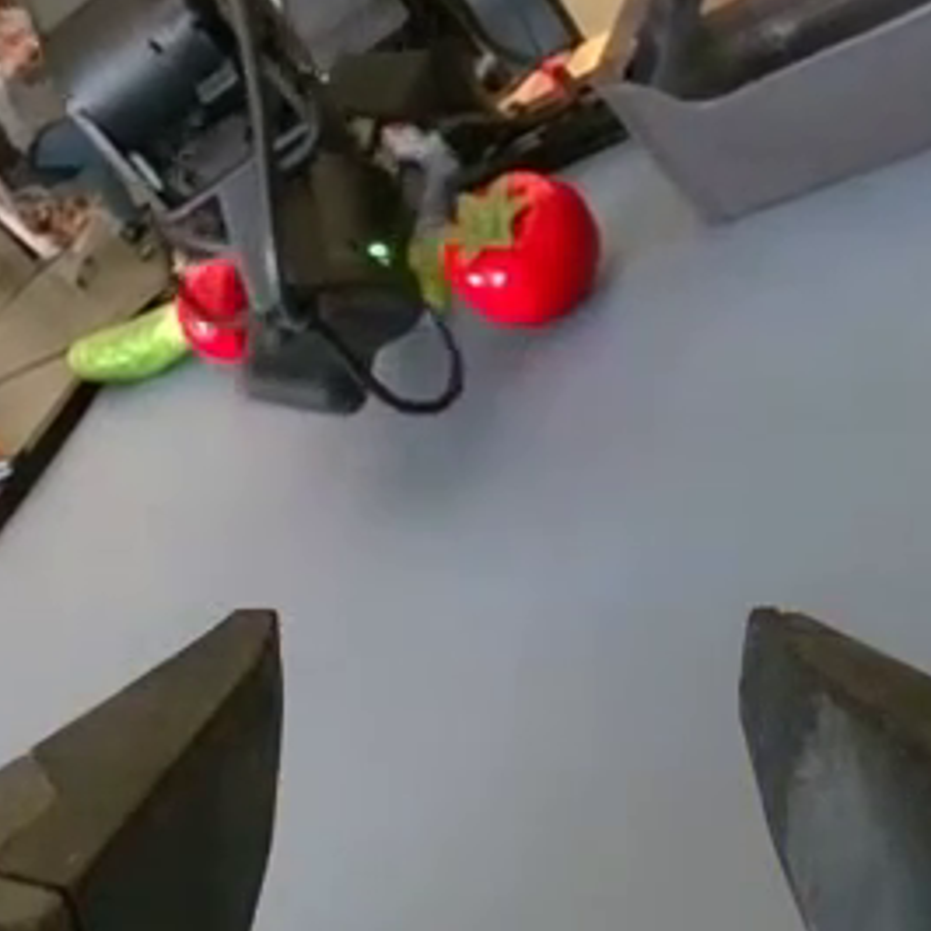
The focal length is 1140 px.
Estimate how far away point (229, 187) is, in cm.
40.6
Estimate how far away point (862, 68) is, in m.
0.429
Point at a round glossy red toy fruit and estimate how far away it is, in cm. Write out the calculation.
Pixel: (523, 239)
Edge pixels: (446, 248), (600, 248)
Size in pixels = 600 - 446 = 154 px
Physical size ≈ 7.0 cm
Distance = focal length × physical size / size in pixels = 1140 × 7.0 / 154 = 51.8 cm
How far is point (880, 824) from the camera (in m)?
0.080
